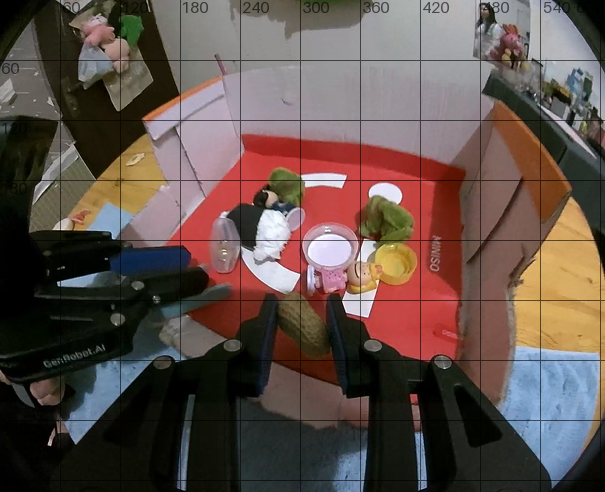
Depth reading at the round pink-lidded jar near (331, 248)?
174 mm
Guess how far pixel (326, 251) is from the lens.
172 mm
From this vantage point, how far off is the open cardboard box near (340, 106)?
188 mm
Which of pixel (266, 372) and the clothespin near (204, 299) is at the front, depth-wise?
pixel (266, 372)
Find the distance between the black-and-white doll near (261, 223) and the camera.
167 mm
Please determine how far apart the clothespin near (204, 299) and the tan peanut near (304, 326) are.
73 mm
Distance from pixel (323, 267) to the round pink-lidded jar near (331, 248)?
20 mm
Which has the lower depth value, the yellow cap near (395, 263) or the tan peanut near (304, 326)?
the tan peanut
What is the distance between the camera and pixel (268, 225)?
164 mm
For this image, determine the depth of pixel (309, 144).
230 mm
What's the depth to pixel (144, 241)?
176 mm
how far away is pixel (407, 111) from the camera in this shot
163 mm
